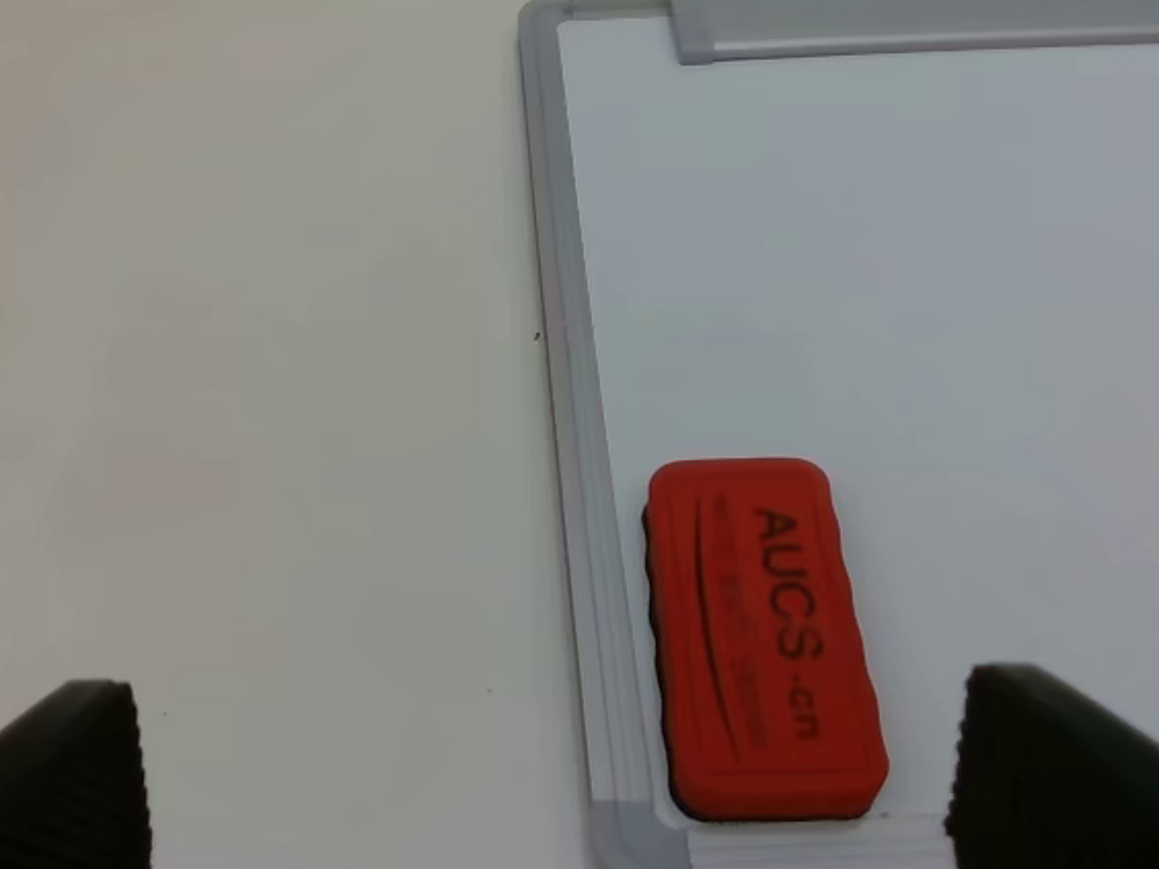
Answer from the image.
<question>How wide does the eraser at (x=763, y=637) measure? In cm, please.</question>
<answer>~5.7 cm</answer>
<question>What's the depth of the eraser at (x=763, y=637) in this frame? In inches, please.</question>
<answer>~13.7 in</answer>
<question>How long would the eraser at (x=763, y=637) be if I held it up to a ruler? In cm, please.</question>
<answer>~10.8 cm</answer>
